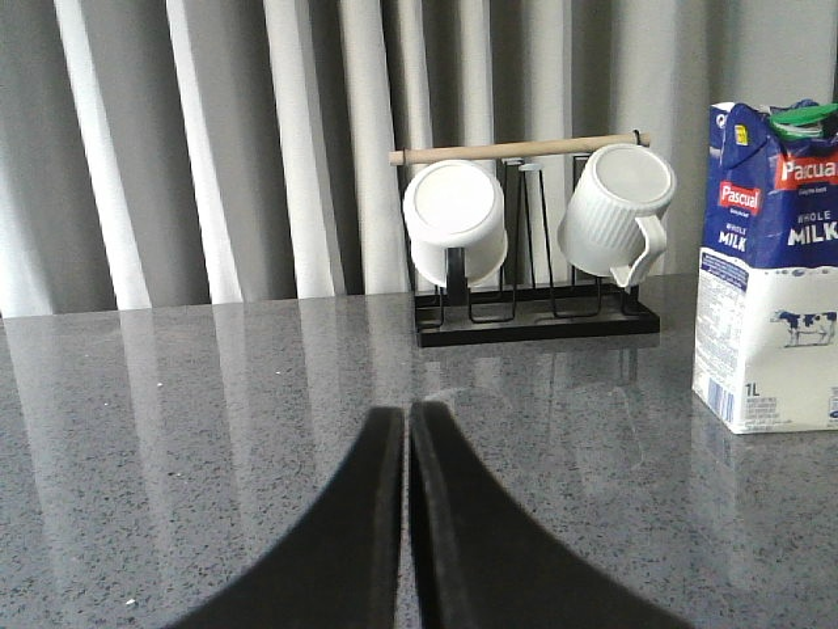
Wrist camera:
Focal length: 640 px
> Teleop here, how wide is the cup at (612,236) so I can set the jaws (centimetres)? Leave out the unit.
8
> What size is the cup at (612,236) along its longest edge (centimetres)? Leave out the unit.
12
